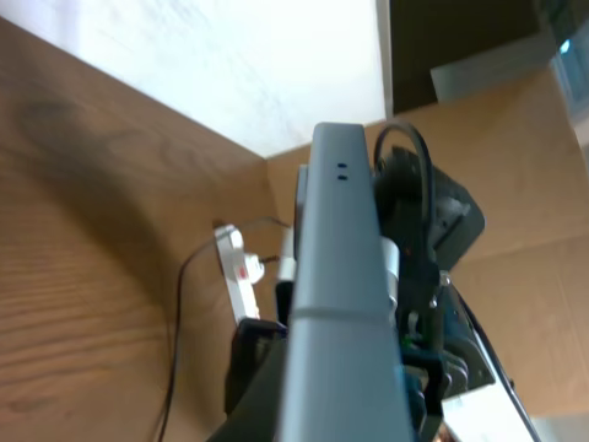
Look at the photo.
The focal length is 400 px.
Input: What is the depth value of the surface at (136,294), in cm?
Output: Somewhere near 47.3 centimetres.
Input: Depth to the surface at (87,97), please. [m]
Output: The camera is 0.478 metres from the surface at (87,97).
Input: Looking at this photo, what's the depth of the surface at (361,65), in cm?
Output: Estimated at 66.8 centimetres.
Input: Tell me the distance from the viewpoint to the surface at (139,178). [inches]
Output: I'd estimate 21.1 inches.
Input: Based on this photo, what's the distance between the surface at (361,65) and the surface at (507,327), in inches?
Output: About 27.8 inches, straight-line.
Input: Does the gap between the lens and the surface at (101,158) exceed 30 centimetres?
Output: Yes
